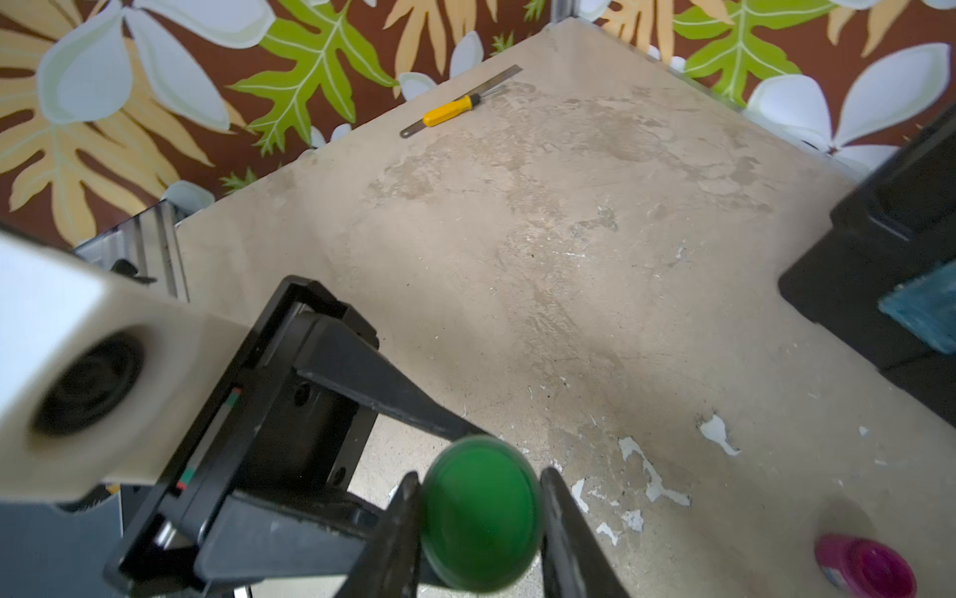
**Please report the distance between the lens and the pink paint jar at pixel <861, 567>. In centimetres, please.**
21.4

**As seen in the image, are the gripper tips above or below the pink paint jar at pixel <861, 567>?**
above

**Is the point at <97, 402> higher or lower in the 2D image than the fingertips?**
higher

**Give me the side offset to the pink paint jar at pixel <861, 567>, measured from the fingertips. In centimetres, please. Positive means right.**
24.5

